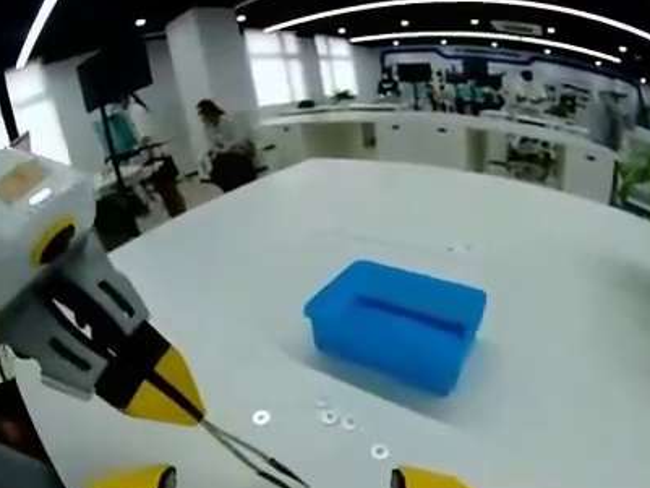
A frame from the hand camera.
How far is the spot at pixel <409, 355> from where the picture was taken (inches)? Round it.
about 11 inches
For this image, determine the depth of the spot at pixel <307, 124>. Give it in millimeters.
about 3204 millimeters
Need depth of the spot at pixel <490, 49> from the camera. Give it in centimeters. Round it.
about 427 centimeters
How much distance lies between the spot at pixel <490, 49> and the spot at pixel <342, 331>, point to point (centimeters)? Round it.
about 571 centimeters
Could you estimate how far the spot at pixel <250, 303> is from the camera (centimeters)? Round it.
about 44 centimeters
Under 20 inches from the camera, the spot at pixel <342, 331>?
yep
